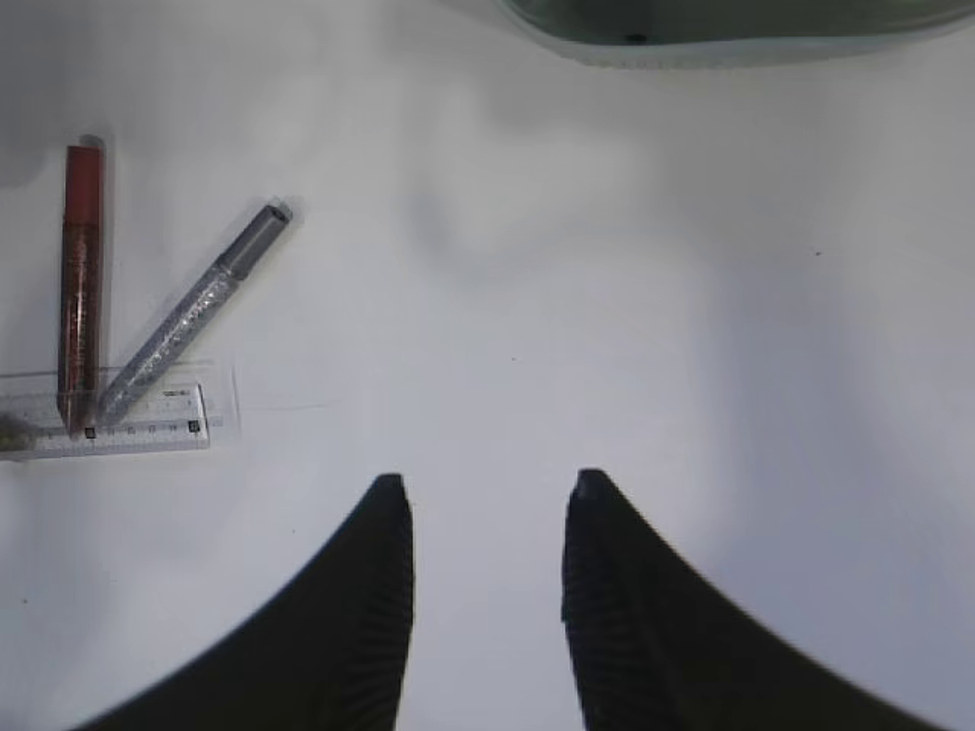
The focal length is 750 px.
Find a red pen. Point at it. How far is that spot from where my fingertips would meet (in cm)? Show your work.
Where the fingertips would meet: pixel (483, 493), depth ≈ 12.1 cm
Red pen: pixel (81, 274), depth ≈ 32.7 cm
Ahead = object depth - fingertip depth = 32.7 - 12.1 = 20.6 cm
Right of the fingertips ≈ -17.6 cm
Down from the fingertips ≈ -5.2 cm
Distance = sqrt(ahead^2 + right^2 + down^2) = sqrt(20.6^2 + (-17.6)^2 + (-5.2)^2) = 27.6 cm
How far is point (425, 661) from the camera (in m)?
0.34
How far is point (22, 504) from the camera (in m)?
0.36
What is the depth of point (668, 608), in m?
0.08
